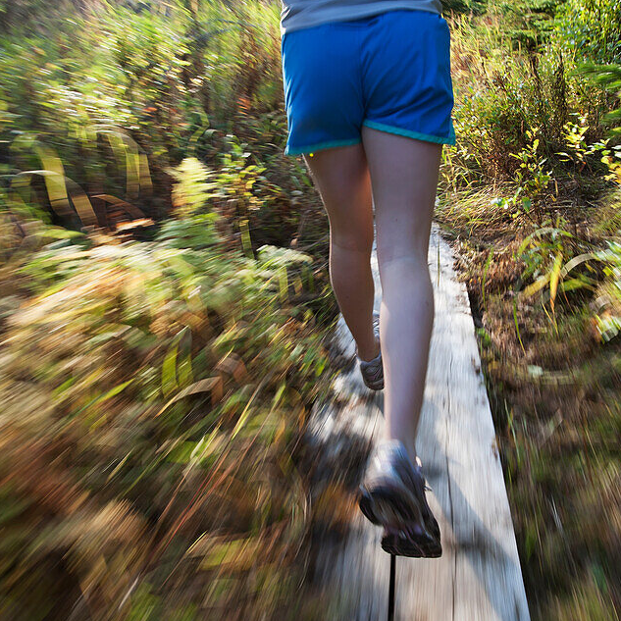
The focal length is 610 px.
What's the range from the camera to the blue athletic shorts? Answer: About 4.5 feet.
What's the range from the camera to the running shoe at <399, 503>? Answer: About 3.9 feet.
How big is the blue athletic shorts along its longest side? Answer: About 1.2 feet.
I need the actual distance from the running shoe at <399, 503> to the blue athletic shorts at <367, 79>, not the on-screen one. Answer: About 2.9 feet.
